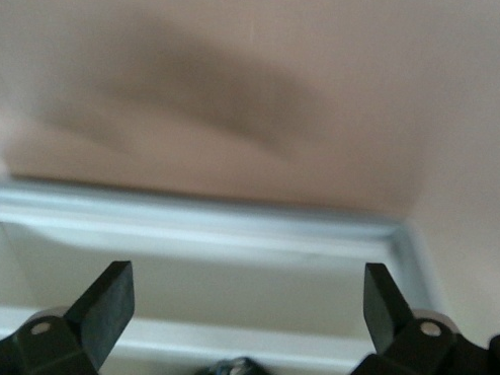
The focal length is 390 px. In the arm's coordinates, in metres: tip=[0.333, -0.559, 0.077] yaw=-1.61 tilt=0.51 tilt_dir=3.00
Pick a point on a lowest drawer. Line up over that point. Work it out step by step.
Lowest drawer: at (199, 218)
Going straight down, the gripper lands at: (263, 160)
Error right in the image ≈ -0.041 m
Error up in the image ≈ -0.039 m
Image right, in the arm's axes = (cos(yaw), sin(yaw)) = (cos(-1.61), sin(-1.61)) = (-0.039, -0.999)
Image up, in the arm's axes = (-sin(yaw), cos(yaw)) = (0.999, -0.039)
Move = error right × image right + error up × image up = -0.041 × (-0.039, -0.999) + (-0.039) × (0.999, -0.039) = (-0.037, 0.042) m
Goal = tip + move = (0.333, -0.559) + (-0.037, 0.042) = (0.296, -0.517) m
Length of the move = √((-0.037)² + 0.042²) = 0.056 m
Lined up to begin with (within 0.02 m)? 0.056 ≥ 0.02, so no
